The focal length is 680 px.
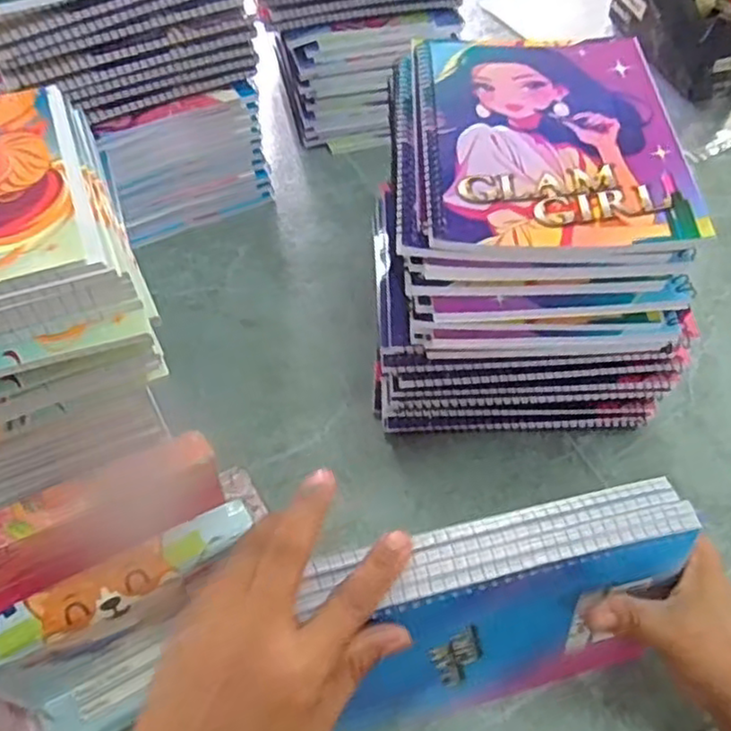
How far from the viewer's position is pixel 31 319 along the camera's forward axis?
0.34m

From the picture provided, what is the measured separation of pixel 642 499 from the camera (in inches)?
12.87

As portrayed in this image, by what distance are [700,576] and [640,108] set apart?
0.902ft

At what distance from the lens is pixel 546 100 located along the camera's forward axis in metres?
0.43

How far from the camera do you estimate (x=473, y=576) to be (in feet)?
1.02

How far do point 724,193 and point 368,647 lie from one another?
61.3 cm

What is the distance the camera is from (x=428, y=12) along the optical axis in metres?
0.68

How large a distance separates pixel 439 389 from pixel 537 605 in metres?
0.15

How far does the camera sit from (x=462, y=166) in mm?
385

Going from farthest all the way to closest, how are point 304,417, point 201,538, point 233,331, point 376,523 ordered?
point 233,331
point 304,417
point 376,523
point 201,538

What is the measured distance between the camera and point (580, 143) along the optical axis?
0.40m

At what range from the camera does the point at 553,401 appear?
1.562 ft

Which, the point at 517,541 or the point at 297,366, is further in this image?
the point at 297,366

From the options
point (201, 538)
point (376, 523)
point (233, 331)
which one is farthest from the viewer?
point (233, 331)

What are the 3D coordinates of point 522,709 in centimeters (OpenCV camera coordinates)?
(9.5, 20.7, 40.4)

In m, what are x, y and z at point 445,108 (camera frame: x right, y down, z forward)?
(0.050, -0.158, 0.419)

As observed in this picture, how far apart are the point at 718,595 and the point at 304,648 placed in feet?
0.72

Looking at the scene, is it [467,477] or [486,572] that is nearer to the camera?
[486,572]

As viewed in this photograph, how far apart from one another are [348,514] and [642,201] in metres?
0.28

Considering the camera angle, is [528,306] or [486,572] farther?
[528,306]

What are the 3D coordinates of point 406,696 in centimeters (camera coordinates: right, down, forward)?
(2.5, 19.9, 40.9)

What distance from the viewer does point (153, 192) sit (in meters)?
0.62

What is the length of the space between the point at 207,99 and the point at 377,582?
0.46 metres
